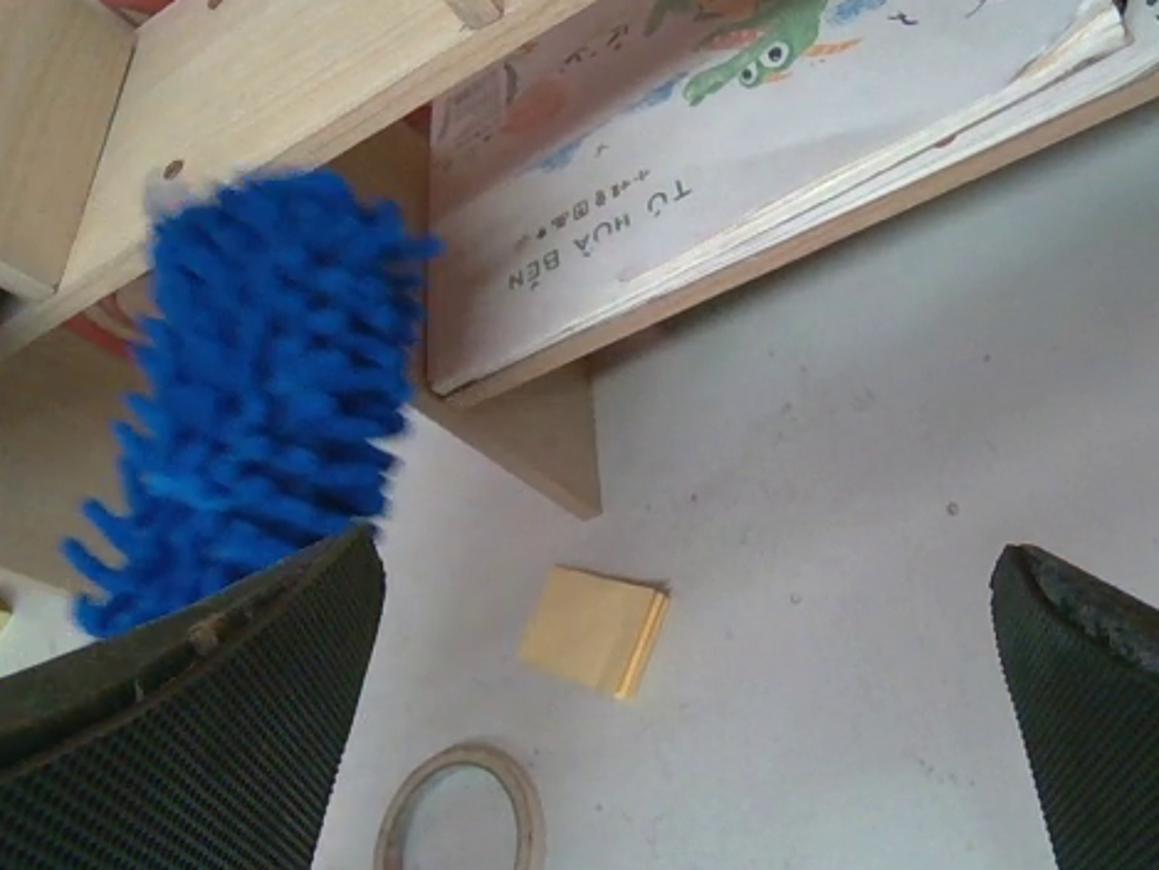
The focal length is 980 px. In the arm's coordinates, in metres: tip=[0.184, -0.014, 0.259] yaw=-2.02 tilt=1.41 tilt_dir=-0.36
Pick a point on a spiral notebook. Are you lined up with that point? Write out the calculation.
Spiral notebook: at (915, 6)
Spot straight below the gripper: (1029, 813)
Offset right in the picture ≈ 0.027 m, after correcting for the viewing angle (in raw pixels, the point is left of the landing spot)
Offset up in the picture ≈ 0.250 m
Picture right, in the arm's axes = (cos(yaw), sin(yaw)) = (cos(-2.02), sin(-2.02)) = (-0.434, -0.901)
Picture up, in the arm's axes = (-sin(yaw), cos(yaw)) = (0.901, -0.434)
Move = offset right × picture right + offset up × picture up = 0.027 × (-0.434, -0.901) + 0.250 × (0.901, -0.434) = (0.214, -0.133) m
New position = tip + move = (0.184, -0.014) + (0.214, -0.133) = (0.398, -0.147) m
Distance to move = √(0.214² + (-0.133)²) = 0.252 m
Lined up (within 0.02 m)? 0.252 ≥ 0.02, so no
